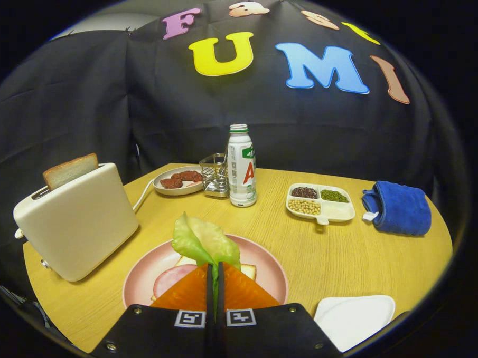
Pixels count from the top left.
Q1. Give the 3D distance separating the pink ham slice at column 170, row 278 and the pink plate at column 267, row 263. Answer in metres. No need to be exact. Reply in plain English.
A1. The Euclidean distance from the pink ham slice at column 170, row 278 to the pink plate at column 267, row 263 measures 0.13 m.

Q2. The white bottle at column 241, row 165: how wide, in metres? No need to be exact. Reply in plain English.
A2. For the white bottle at column 241, row 165, the width is 0.06 m.

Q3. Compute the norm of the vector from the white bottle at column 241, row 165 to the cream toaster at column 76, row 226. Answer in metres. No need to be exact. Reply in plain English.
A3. The segment joining the white bottle at column 241, row 165 and the cream toaster at column 76, row 226 has a length of 0.32 m.

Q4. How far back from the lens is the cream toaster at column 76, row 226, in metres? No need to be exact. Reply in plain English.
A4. Judging by eye, the cream toaster at column 76, row 226 is 0.19 m from the camera.

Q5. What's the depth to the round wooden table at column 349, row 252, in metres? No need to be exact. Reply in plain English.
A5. The distance between the lens and the round wooden table at column 349, row 252 is 0.21 m.

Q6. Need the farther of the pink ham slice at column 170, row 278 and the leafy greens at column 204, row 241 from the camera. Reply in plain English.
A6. Of the pink ham slice at column 170, row 278 and the leafy greens at column 204, row 241, the camera is farther from the pink ham slice.

